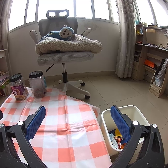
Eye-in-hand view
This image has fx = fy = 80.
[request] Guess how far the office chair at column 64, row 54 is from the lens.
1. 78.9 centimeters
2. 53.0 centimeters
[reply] 2. 53.0 centimeters
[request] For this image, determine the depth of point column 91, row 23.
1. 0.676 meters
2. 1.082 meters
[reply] 2. 1.082 meters
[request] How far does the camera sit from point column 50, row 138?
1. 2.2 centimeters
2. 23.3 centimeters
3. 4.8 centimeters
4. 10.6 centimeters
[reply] 2. 23.3 centimeters
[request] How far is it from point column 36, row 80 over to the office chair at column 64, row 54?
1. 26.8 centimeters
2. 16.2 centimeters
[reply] 1. 26.8 centimeters
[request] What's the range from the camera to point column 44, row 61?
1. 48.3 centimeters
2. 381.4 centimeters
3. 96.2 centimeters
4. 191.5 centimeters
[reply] 1. 48.3 centimeters
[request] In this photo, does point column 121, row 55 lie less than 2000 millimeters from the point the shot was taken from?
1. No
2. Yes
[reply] 2. Yes
